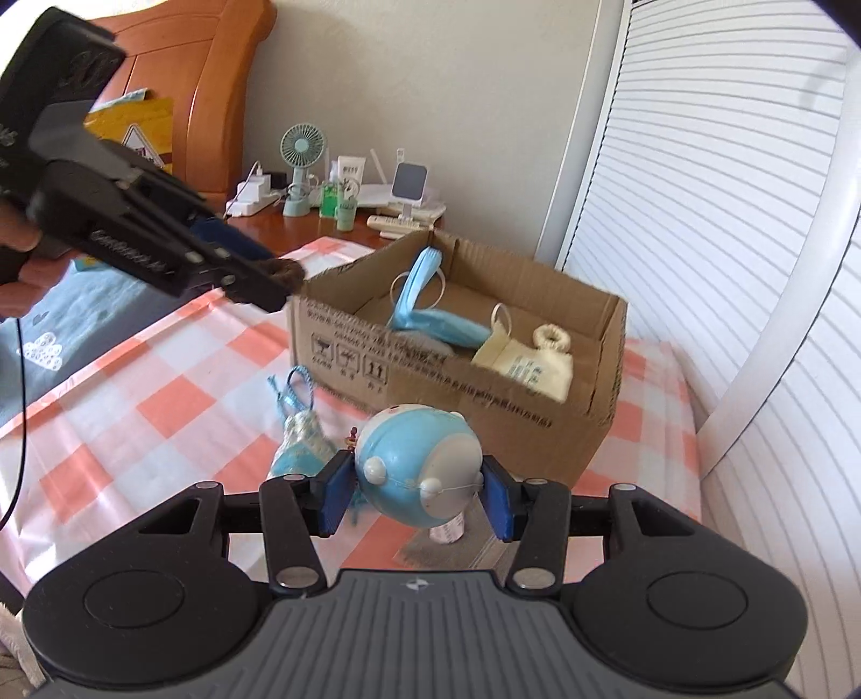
### Assess: is the blue plush toy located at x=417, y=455 too wide for a finger spread of 60 mm? Answer yes or no.
No.

### In the wrist camera image, which vertical direction is the blue plush toy from the blue face mask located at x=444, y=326? Reply with down or up.
Down.

### Depth relative to the camera, the blue plush toy vs the blue face mask: closer or farther?
Closer.

### From the blue face mask located at x=444, y=326 to the cardboard box located at x=536, y=435: what is the 3D move in camera-relative left/right, up/down and forward/back? No need to be exact.
55 mm to the right, 81 mm down, 94 mm back.

